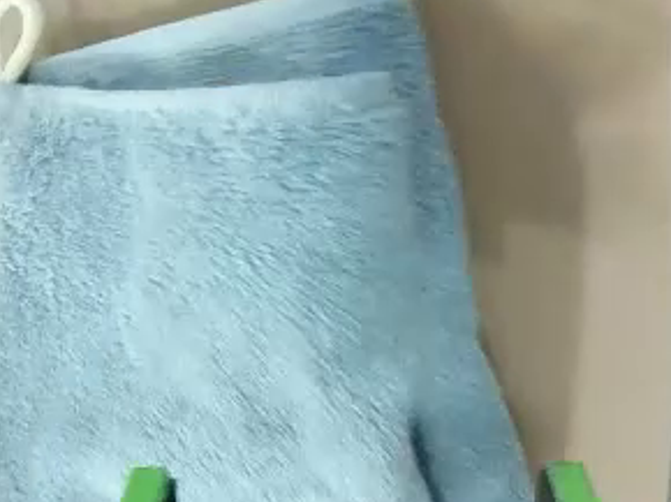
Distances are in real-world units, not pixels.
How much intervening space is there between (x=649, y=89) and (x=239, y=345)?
0.119 meters

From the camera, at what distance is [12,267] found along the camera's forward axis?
0.246m

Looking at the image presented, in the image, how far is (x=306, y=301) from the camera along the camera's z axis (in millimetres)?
203

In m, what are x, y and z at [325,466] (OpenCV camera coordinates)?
(-0.003, 0.054, 0.207)

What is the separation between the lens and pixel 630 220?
198 mm

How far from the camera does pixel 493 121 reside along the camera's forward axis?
0.207 metres

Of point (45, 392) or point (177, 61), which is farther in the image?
point (45, 392)

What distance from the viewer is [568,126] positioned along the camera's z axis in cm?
19.8

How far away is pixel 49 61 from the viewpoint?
0.814 feet

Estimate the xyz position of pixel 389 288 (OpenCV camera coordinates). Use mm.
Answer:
(13, 9, 198)

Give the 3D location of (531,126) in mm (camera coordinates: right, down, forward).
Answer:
(48, -31, 203)

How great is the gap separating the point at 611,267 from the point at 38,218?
16.3 centimetres

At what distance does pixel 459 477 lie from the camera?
0.213 m

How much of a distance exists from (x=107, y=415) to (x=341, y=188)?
0.335 ft

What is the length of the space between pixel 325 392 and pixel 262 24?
3.62 inches

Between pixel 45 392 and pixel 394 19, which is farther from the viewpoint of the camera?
pixel 45 392

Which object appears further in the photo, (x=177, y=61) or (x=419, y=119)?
(x=177, y=61)

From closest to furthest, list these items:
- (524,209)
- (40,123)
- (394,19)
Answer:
1. (394,19)
2. (524,209)
3. (40,123)

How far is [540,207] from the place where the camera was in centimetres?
20.9

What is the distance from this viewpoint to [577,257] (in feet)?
0.683

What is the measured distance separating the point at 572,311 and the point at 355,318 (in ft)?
0.194

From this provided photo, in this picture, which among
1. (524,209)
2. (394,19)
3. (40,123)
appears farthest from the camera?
(40,123)

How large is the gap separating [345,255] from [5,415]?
0.423ft
